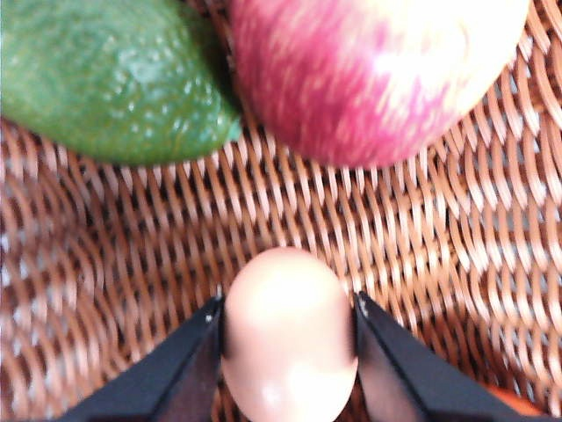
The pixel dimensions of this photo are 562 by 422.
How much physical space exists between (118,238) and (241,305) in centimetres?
6.1

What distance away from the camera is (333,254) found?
0.495ft

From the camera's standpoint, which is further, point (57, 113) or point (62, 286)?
point (62, 286)

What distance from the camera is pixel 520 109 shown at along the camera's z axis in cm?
12.2

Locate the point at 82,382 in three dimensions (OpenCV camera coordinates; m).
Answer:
(-0.067, 0.055, 0.127)

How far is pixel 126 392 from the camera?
0.245 ft

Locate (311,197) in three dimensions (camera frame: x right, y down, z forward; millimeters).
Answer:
(7, -5, 149)

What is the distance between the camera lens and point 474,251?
146 mm

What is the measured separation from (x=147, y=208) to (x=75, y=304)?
0.039 metres

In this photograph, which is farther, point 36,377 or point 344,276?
point 344,276

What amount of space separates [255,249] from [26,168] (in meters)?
0.078

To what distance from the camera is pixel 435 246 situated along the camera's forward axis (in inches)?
6.05

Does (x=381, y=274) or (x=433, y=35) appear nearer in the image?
(x=433, y=35)

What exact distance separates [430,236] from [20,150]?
0.471 ft

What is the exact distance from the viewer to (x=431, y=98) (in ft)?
0.275

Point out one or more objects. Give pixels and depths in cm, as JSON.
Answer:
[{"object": "green fruit", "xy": [110, 74], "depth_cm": 9.2}, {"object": "egg", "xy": [289, 338], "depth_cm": 10.7}]

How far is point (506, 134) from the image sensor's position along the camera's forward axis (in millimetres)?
126

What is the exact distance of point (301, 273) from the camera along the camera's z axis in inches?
4.38
